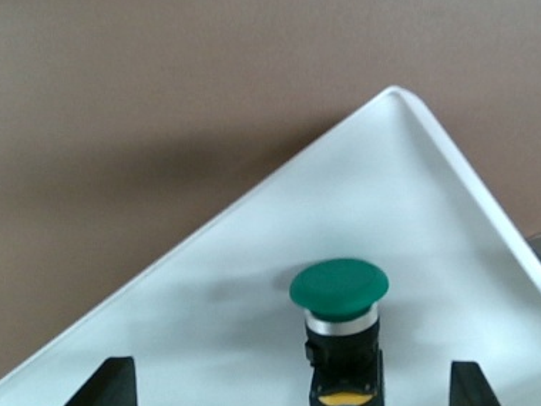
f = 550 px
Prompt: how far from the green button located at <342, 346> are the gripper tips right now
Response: approx. 49 millimetres

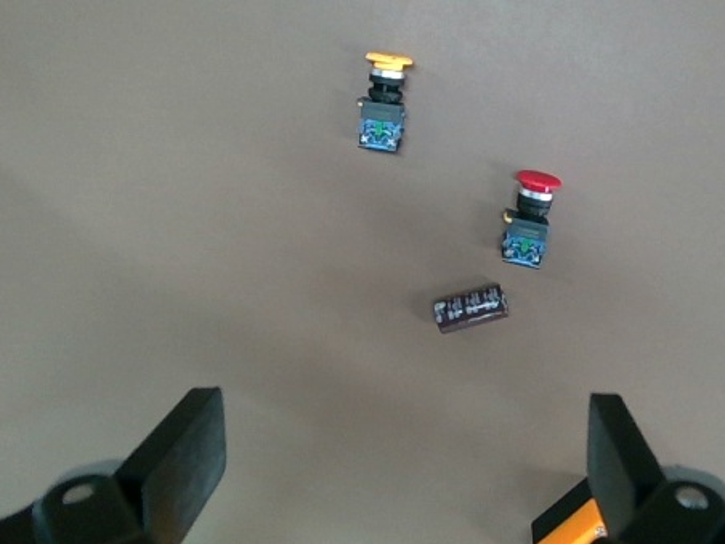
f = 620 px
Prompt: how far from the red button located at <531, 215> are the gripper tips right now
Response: approx. 369 millimetres

